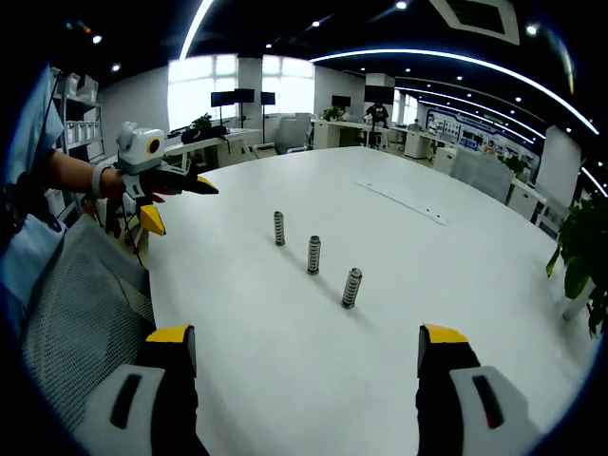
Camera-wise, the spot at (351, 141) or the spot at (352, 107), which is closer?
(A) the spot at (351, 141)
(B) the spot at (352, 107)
A

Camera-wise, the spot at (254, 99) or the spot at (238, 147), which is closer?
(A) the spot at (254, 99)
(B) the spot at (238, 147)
B

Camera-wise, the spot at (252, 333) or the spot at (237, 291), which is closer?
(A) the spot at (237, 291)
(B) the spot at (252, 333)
B

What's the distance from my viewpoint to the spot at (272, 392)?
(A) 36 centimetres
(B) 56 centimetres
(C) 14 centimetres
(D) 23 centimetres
C

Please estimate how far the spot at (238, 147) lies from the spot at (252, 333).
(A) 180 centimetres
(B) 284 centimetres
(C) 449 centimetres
B

